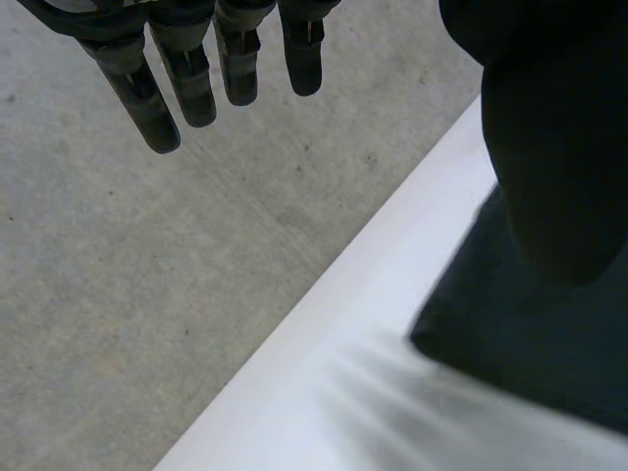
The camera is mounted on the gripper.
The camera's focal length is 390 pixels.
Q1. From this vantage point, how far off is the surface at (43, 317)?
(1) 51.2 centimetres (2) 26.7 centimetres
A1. (1)

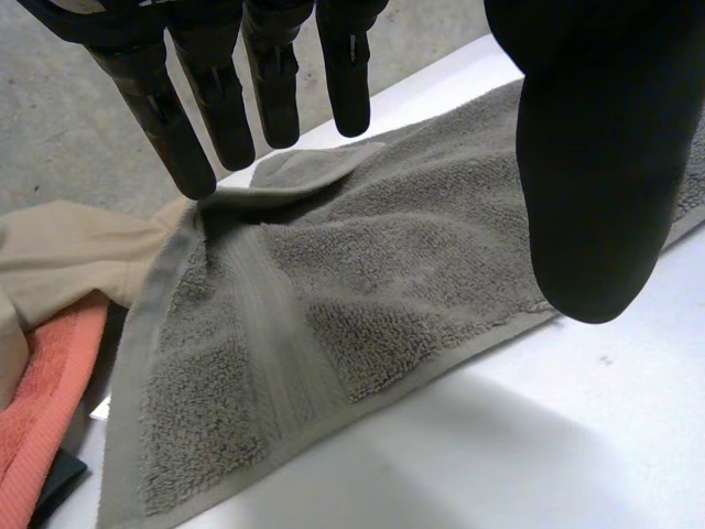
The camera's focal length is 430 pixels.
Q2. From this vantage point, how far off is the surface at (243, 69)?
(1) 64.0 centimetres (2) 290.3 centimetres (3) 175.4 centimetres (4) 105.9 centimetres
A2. (1)

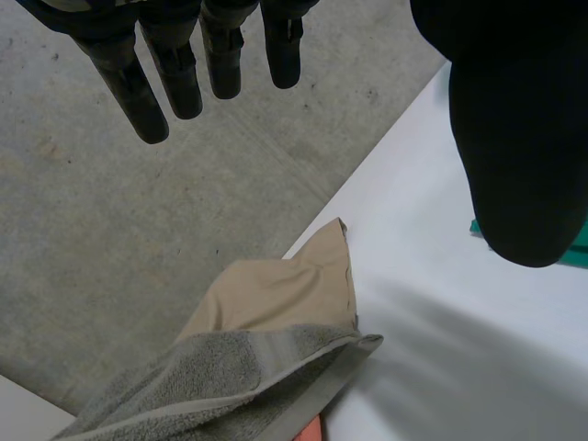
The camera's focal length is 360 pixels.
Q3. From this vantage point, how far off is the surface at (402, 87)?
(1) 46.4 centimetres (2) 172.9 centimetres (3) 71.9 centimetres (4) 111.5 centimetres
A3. (3)

